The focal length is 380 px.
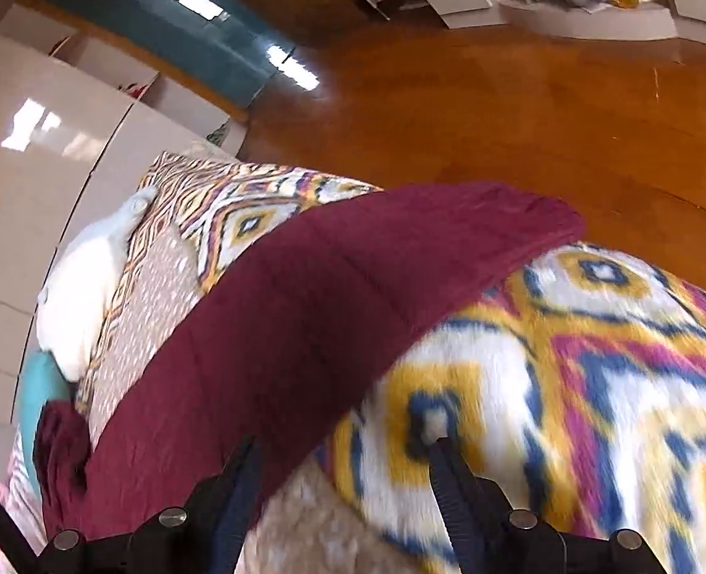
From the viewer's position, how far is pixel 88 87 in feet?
4.517

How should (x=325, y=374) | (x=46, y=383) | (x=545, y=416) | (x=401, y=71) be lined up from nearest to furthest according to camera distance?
(x=545, y=416), (x=325, y=374), (x=46, y=383), (x=401, y=71)

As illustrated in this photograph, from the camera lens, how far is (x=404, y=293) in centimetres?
16.8

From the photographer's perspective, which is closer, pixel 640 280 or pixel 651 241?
pixel 640 280

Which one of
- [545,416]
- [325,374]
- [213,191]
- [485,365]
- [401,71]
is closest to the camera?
[545,416]

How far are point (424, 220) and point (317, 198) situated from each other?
0.553 feet

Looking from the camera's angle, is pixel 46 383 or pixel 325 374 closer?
pixel 325 374

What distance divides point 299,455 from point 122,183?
2.020 m

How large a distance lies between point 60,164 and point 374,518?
210.6cm

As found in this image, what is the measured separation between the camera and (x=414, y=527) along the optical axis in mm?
113

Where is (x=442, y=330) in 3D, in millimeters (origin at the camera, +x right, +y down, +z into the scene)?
(36, 17, 151)

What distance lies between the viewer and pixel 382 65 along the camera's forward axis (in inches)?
58.15

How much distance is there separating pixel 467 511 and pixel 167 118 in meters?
2.130

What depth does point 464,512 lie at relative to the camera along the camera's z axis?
0.245 ft

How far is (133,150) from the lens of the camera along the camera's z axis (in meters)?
1.649

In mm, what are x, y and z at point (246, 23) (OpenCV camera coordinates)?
(-788, -2098, 2370)

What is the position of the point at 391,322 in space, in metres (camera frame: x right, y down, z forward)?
(0.016, 0.015, 0.163)

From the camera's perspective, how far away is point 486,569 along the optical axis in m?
0.056

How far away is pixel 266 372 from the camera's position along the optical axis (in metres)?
0.188

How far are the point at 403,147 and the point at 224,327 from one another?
40.52 inches

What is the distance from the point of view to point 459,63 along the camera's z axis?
3.661 ft

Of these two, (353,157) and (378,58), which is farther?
(378,58)

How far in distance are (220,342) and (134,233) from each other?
0.719 m
